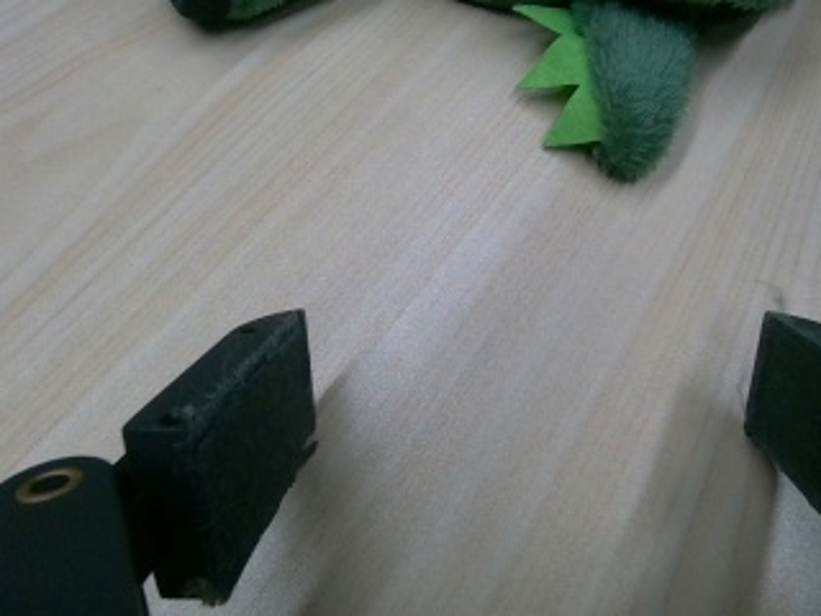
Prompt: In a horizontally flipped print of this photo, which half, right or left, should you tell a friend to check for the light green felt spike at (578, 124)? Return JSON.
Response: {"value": "left"}

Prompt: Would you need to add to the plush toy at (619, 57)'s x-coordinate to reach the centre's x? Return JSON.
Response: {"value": "no"}

